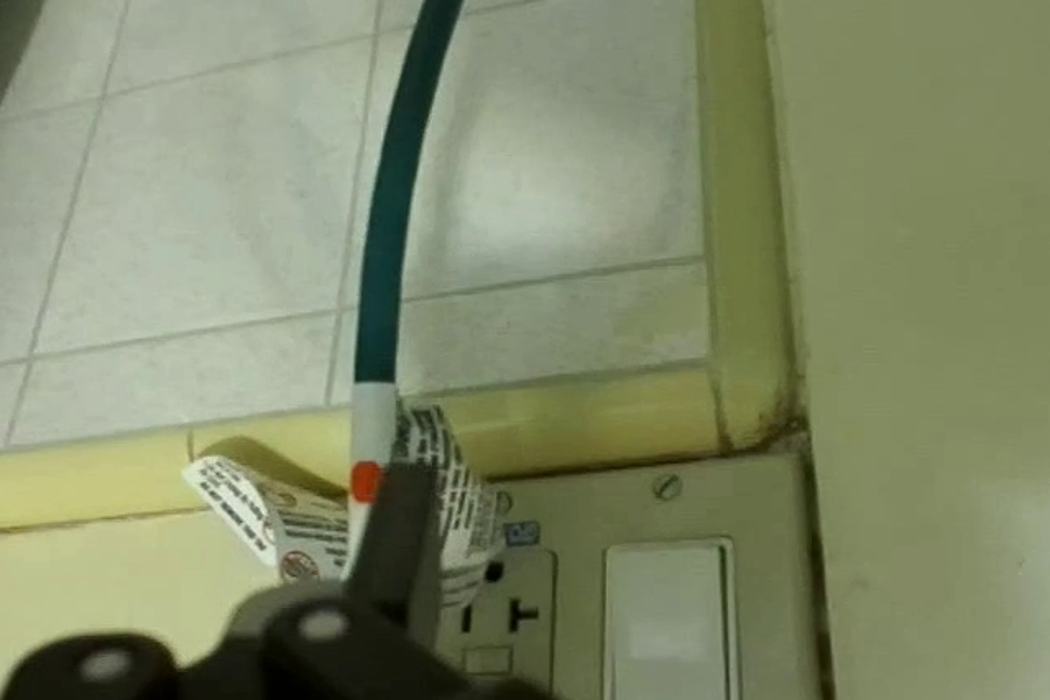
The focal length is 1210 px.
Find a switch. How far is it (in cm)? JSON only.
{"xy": [667, 641], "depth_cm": 29.0}
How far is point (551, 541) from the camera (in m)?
0.313
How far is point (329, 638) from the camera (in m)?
0.113
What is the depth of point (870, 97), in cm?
33.5
